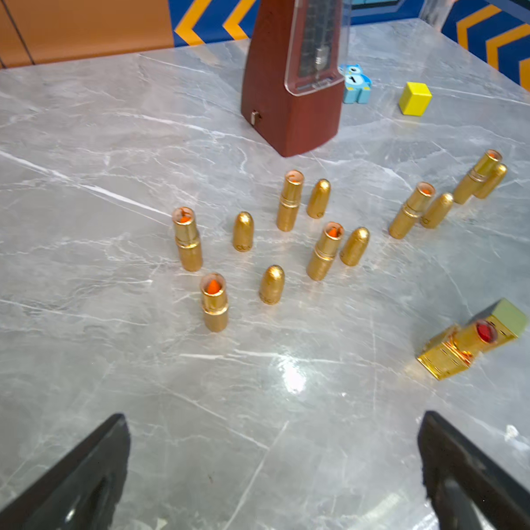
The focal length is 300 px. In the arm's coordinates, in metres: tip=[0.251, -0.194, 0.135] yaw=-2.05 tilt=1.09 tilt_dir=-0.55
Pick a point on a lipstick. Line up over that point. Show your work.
Lipstick: pixel (457, 349)
Where the gripper would land: (251, 455)
Error right in the picture ≈ 0.140 m
Error up in the picture ≈ 0.057 m
Picture right, in the arm's axes = (cos(yaw), sin(yaw)) = (cos(-2.05), sin(-2.05)) = (-0.461, -0.887)
Picture up, in the arm's axes = (-sin(yaw), cos(yaw)) = (0.887, -0.461)
Move = error right · picture right + error up · picture up = 0.140 · (-0.461, -0.887) + 0.057 · (0.887, -0.461) = (-0.014, -0.150) m
New position = tip + move = (0.251, -0.194) + (-0.014, -0.150) = (0.237, -0.344) m
Distance to move = √((-0.014)² + (-0.150)²) = 0.151 m
Lined up before moving (within 0.02 m)? 0.151 ≥ 0.02, so no
